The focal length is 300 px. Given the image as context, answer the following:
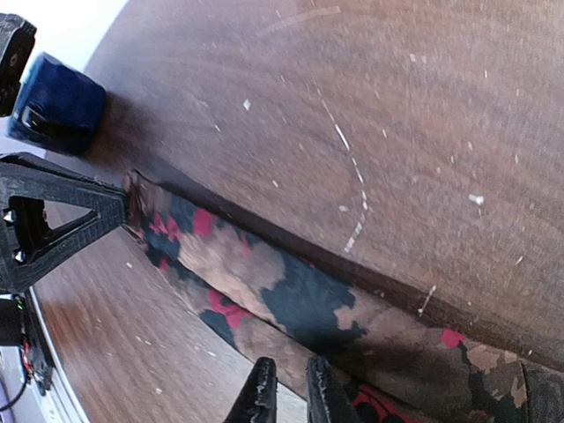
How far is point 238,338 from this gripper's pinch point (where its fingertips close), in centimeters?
3.7

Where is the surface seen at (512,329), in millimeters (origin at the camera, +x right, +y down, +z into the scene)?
(79, 42, 78)

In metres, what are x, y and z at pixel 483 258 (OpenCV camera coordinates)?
(0.070, 0.017, 0.089)

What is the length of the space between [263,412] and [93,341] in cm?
19.9

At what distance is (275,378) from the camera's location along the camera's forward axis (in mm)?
83

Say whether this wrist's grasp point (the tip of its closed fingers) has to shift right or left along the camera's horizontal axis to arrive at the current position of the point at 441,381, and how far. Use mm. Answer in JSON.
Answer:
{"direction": "right", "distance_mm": 51}

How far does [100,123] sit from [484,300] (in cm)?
32.2

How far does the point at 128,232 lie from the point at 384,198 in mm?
158

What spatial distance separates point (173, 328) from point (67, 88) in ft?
0.75

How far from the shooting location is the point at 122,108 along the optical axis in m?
0.23

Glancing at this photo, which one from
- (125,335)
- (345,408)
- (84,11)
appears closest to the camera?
(345,408)

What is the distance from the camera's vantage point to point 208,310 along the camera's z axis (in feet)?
0.43

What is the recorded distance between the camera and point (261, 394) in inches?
2.71

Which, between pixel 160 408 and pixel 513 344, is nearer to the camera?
pixel 513 344

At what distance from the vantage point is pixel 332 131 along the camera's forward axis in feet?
0.42

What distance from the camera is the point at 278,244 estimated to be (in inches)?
5.08

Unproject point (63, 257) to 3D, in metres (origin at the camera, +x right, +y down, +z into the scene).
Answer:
(-0.119, 0.026, 0.129)

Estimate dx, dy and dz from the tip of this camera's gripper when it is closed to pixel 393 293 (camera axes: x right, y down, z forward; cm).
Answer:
(3.8, -2.4, 1.0)

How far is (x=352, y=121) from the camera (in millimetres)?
124

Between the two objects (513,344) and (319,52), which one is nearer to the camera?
(513,344)

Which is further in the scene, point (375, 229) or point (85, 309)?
point (85, 309)

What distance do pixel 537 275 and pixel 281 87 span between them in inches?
5.61

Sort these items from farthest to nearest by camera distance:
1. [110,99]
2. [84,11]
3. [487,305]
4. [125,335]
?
[84,11] → [110,99] → [125,335] → [487,305]

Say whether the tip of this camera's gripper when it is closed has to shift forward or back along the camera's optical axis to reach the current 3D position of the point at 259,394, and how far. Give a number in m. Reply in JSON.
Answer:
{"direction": "back", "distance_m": 0.024}

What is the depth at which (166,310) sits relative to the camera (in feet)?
0.50

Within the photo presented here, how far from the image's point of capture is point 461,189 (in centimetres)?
9.8

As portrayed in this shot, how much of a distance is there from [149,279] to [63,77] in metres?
0.20
